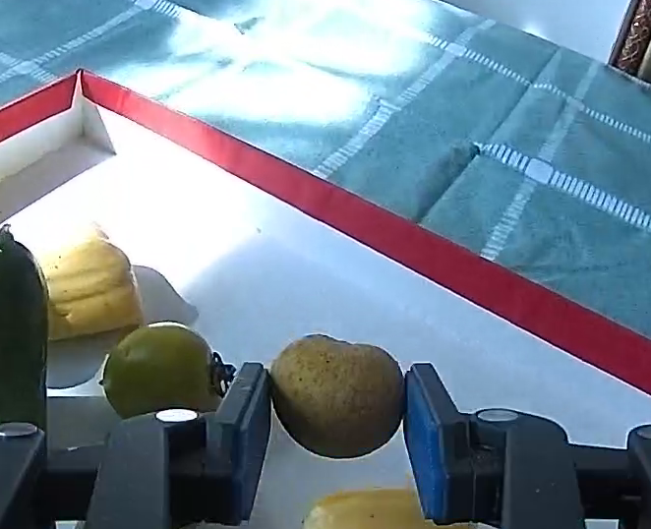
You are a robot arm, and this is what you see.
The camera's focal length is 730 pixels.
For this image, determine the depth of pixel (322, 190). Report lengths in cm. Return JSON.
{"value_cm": 28.4}
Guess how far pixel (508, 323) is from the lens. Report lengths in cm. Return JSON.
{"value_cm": 26.4}
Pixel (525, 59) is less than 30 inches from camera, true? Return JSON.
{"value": true}
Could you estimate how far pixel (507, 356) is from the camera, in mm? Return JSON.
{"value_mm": 265}
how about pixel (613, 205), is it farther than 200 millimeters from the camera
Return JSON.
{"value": true}
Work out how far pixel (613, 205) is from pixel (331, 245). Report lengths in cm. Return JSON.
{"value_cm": 17.1}
